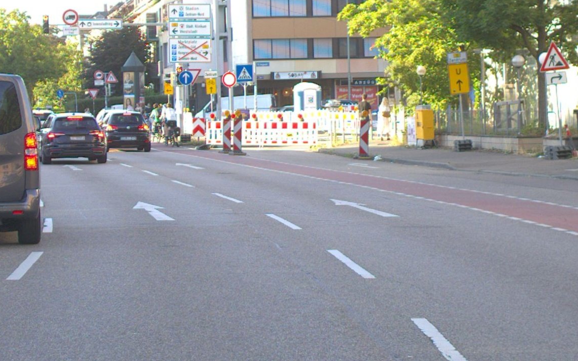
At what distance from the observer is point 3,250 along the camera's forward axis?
1790 cm

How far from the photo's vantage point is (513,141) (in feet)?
164

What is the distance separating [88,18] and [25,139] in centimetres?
5877

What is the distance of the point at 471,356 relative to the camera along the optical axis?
1052 centimetres

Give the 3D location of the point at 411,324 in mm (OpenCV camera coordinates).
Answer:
(844, 989, 11988)

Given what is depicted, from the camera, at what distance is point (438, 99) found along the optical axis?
63681 mm

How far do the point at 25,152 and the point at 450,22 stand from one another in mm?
39534

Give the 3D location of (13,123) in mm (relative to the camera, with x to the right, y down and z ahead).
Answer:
(-2889, -597, 18109)

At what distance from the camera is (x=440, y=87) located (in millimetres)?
62836

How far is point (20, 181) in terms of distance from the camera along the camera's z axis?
708 inches

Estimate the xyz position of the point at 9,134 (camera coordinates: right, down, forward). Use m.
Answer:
(-2.91, -0.47, 17.94)

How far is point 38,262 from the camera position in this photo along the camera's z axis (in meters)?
16.7

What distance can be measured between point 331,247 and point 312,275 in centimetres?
302

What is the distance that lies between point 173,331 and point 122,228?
978 cm

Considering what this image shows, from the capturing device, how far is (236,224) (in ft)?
72.7

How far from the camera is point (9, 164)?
17992 millimetres
